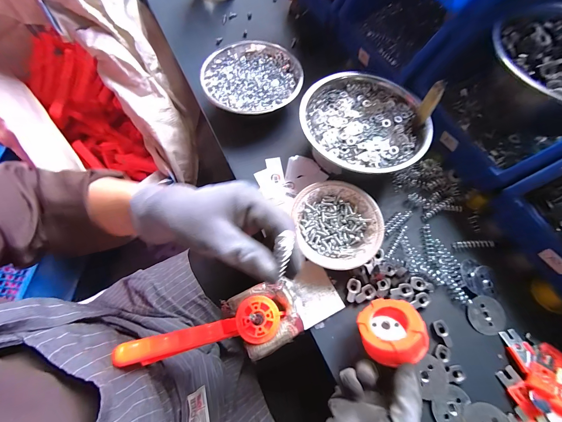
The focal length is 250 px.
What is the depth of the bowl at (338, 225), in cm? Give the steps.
Endpoints: (294, 221), (384, 221)
Actual span ≈ 12.5 cm
Apparent span = 384 − 294 = 90 px
Depth = focal length × actual span ÷ apparent span = 250 × 12.5 ÷ 90 = 34.7 cm
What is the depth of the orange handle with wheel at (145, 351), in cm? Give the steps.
Endpoints: (117, 367), (278, 308)
Actual span ≈ 18.9 cm
Apparent span = √((278 − 117)² + (367 − 308)²) = 171 px
Depth = focal length × actual span ÷ apparent span = 250 × 18.9 ÷ 171 = 27.6 cm
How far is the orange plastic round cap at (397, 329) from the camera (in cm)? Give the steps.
Endpoints: (359, 333), (428, 333)
Actual span ≈ 7.5 cm
Apparent span = 428 − 359 = 69 px
Depth = focal length × actual span ÷ apparent span = 250 × 7.5 ÷ 69 = 27.2 cm
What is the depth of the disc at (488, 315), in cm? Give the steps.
Endpoints: (486, 295), (486, 335)
Actual span ≈ 5.2 cm
Apparent span = 335 − 295 = 40 px
Depth = focal length × actual span ÷ apparent span = 250 × 5.2 ÷ 40 = 32.5 cm
